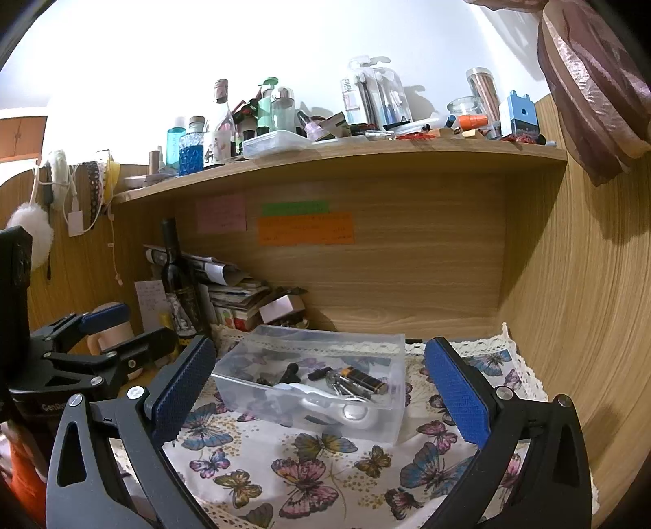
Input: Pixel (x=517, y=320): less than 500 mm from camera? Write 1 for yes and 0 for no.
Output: 1
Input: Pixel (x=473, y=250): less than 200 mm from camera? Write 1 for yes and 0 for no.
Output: 0
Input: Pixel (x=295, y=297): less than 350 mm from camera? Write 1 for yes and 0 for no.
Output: 0
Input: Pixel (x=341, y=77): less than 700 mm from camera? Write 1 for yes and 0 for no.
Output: 1
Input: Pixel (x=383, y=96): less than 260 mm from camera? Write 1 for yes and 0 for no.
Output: 0
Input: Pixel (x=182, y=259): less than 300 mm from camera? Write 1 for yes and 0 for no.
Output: 0
